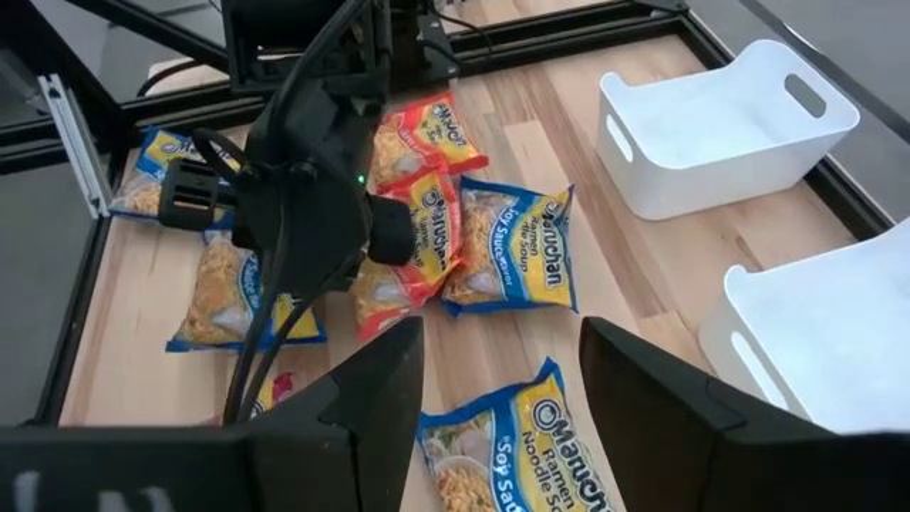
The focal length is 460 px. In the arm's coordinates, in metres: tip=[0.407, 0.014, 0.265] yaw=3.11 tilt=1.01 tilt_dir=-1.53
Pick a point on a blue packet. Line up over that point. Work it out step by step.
Blue packet: pixel (506, 457)
Spot straight below the gripper: below the image
Offset right in the image ≈ -0.005 m
Offset up in the image ≈ 0.029 m
Image right, in the arm's axes = (cos(yaw), sin(yaw)) = (cos(3.11), sin(3.11)) = (-1.000, 0.032)
Image up, in the arm's axes = (-sin(yaw), cos(yaw)) = (-0.032, -1.000)
Move = offset right · image right + offset up · image up = -0.005 · (-1.000, 0.032) + 0.029 · (-0.032, -1.000) = (0.004, -0.029) m
New position = tip + move = (0.407, 0.014) + (0.004, -0.029) = (0.411, -0.015) m
Distance to move = √(0.004² + (-0.029)²) = 0.029 m
Lined up to begin with (within 0.02 m)? 0.029 ≥ 0.02, so no
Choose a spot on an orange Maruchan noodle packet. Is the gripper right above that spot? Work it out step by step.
Orange Maruchan noodle packet: pixel (421, 137)
Spot straight below the gripper: below the image
Offset right in the image ≈ -0.078 m
Offset up in the image ≈ 0.344 m
Image right, in the arm's axes = (cos(yaw), sin(yaw)) = (cos(3.11), sin(3.11)) = (-1.000, 0.032)
Image up, in the arm's axes = (-sin(yaw), cos(yaw)) = (-0.032, -1.000)
Move = offset right · image right + offset up · image up = -0.078 · (-1.000, 0.032) + 0.344 · (-0.032, -1.000) = (0.067, -0.346) m
New position = tip + move = (0.407, 0.014) + (0.067, -0.346) = (0.474, -0.332) m
Distance to move = √(0.067² + (-0.346)²) = 0.352 m
Lined up (within 0.02 m)? 0.352 ≥ 0.02, so no
